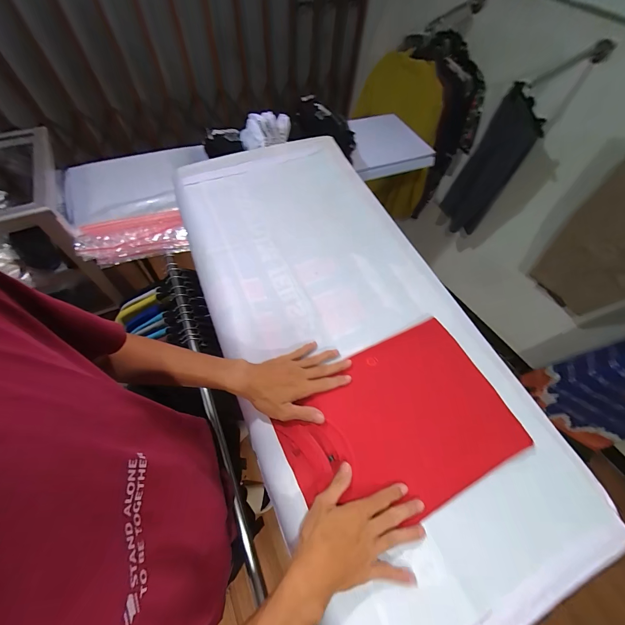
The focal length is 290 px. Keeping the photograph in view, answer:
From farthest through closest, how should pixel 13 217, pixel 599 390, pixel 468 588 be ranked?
1. pixel 599 390
2. pixel 13 217
3. pixel 468 588

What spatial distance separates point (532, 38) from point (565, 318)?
44.16 inches

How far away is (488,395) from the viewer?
496 millimetres

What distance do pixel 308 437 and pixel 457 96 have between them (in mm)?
1455

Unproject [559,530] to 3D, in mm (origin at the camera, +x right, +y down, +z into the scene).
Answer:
(345, 305, 406)

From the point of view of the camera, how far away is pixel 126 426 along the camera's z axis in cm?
26.9

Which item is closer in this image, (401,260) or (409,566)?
(409,566)

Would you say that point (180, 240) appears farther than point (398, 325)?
Yes

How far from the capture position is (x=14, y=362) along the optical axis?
201 millimetres

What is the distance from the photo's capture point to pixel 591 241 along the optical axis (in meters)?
1.076

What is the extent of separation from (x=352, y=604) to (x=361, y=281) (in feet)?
1.612

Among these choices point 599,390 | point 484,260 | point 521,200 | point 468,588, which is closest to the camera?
point 468,588

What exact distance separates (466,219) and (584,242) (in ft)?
1.517

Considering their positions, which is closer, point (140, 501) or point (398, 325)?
point (140, 501)

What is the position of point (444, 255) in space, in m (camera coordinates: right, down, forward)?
(0.765, -0.333, 1.684)

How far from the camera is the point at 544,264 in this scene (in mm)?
1241

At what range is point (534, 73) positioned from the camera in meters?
1.116

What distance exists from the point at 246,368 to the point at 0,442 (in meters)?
0.303

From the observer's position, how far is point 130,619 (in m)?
0.196

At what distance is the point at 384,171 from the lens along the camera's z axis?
0.974 meters

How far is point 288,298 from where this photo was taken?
58.4cm

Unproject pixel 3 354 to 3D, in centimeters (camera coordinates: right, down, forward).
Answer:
(-21.0, 2.9, 19.7)

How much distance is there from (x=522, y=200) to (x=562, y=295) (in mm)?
437
